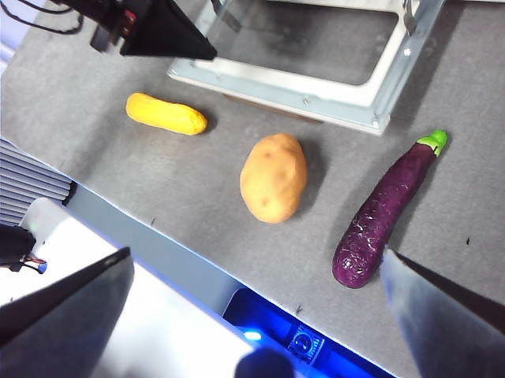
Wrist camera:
A vertical partition drawn in the image halfway between the yellow corn cob and the purple eggplant splits the picture in two. Which part holds the yellow corn cob: right or left? left
Does dragging the yellow corn cob leftward take it away from the middle of the image? yes
For the purple eggplant and the yellow corn cob to be equally far from the camera by moving only the yellow corn cob, should the yellow corn cob go toward the camera or away from the camera? toward the camera
If the purple eggplant were knocked directly away from the potato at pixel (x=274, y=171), would it slide toward the left or right edge of the picture? right
In 'the purple eggplant is ___ the camera than the yellow corn cob', which phrase, closer to or farther from, would make the sentence right? closer to
